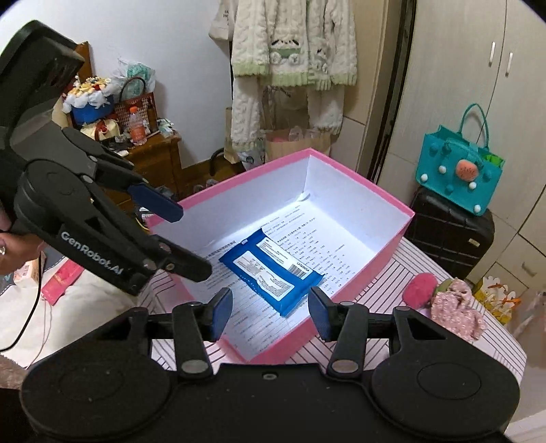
**Tell me which of the point at (98,298) and the point at (279,353) sits nearer to the lens.**
the point at (279,353)

**Between the point at (236,158) and the point at (311,93), which is nearer the lens?**
the point at (311,93)

**Which object has the greater depth, the point at (167,176) or the point at (427,298)?**
the point at (167,176)

**The point at (255,140) is less than 200 centimeters from camera, true? Return a boolean.**
true

**Estimate, in the real 3D scene, the distance from the point at (167,176) to the point at (279,353). In cm, please.**
105.9 centimeters

